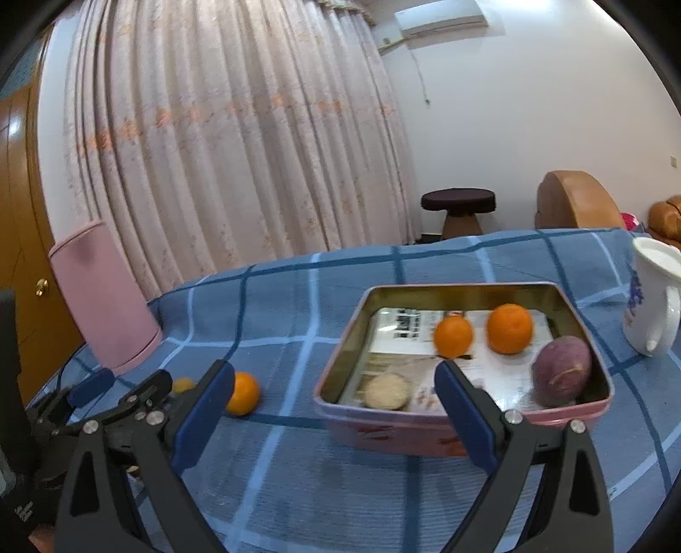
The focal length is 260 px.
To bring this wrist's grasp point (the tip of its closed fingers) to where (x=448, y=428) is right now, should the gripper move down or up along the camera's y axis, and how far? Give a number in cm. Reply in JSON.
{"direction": "down", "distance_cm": 3.9}

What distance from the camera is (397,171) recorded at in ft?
6.702

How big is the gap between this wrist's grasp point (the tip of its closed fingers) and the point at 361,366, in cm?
10.9

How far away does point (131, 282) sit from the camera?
33.2cm

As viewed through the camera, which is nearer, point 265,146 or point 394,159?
point 265,146

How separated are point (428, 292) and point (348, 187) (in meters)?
1.544

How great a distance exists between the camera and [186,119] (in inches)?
32.24

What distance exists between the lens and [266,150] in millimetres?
1166

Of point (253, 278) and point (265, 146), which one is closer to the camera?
point (253, 278)

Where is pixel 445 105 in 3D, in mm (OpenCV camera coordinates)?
(1015, -1665, 1729)

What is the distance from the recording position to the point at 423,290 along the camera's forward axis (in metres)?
0.247

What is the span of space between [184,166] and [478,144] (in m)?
2.253

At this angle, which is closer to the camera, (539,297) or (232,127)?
(539,297)

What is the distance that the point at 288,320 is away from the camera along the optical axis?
1.029 ft

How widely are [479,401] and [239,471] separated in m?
0.171

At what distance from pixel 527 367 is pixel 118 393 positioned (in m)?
0.472

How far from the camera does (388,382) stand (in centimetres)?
16.9

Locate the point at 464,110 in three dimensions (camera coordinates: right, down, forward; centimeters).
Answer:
(116.0, -158.5, 166.1)

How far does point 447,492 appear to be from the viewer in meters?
0.110

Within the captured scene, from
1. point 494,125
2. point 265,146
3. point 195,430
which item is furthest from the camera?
point 494,125

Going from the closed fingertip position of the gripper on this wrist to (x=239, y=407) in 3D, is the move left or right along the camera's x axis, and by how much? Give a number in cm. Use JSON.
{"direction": "left", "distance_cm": 8.1}

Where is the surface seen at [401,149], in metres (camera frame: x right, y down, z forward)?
(0.618, -1.275, 2.041)

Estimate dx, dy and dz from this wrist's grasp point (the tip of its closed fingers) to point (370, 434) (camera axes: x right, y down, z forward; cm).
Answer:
(2.2, 5.2, 1.4)

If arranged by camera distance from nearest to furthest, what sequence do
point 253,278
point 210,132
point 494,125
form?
1. point 253,278
2. point 210,132
3. point 494,125

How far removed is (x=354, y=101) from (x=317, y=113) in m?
0.502

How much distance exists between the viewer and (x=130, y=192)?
721 millimetres

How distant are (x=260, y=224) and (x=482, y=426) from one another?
1252 mm
